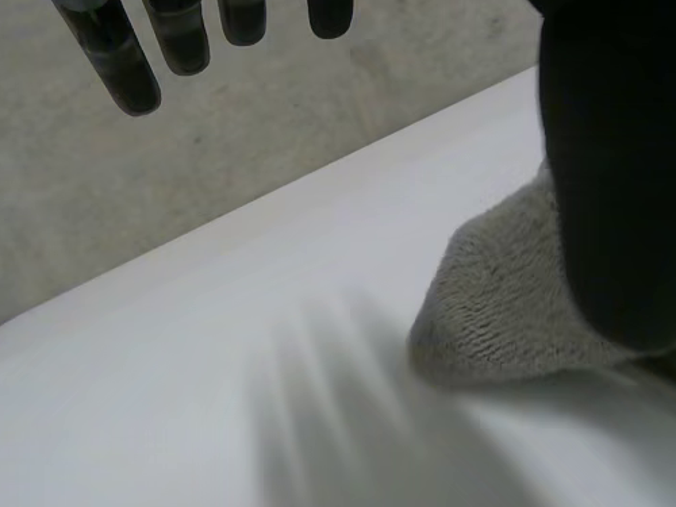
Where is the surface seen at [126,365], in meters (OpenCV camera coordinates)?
(-0.170, 0.090, 0.432)

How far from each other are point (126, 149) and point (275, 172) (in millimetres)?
182

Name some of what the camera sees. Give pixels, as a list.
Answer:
- towel [492,317]

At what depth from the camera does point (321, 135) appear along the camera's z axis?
27.14 inches

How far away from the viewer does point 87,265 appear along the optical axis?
0.675 meters

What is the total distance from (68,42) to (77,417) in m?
0.426

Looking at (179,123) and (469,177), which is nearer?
(469,177)

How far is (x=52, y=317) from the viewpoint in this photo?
0.616 metres

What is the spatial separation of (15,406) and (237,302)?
200mm

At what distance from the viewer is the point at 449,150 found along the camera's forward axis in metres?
0.563

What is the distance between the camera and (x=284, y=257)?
493 mm

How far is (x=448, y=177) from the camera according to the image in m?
0.500

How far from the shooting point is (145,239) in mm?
680

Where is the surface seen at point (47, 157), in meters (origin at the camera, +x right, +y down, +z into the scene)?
(-0.341, -0.113, 0.627)

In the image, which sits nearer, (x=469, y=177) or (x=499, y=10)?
(x=469, y=177)

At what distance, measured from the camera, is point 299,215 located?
57.4cm

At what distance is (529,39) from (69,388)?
26.93 inches
